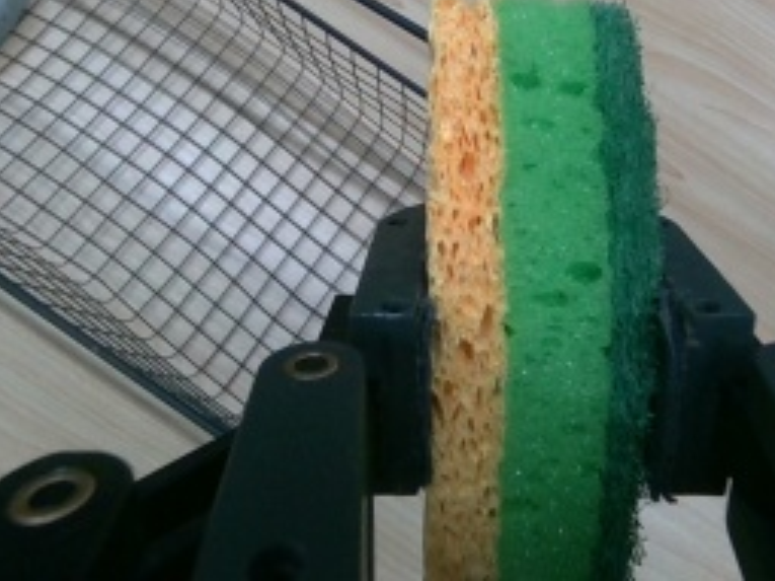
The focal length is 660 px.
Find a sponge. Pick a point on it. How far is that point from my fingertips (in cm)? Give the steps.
Where the fingertips would meet: at (518, 266), depth ≈ 11.2 cm
Sponge: at (542, 150), depth ≈ 8.1 cm
Ahead = object depth − fingertip depth = 8.1 − 11.2 = -3.1 cm
Right of the fingertips ≈ 0.0 cm
Down from the fingertips ≈ -1.6 cm
Straight-line distance = √(ahead² + right² + down²) = √((-3.1)² + 0.0² + (-1.6)²) = 3.5 cm
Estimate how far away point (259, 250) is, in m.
0.303
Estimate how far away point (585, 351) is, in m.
0.076
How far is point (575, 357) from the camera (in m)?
0.076
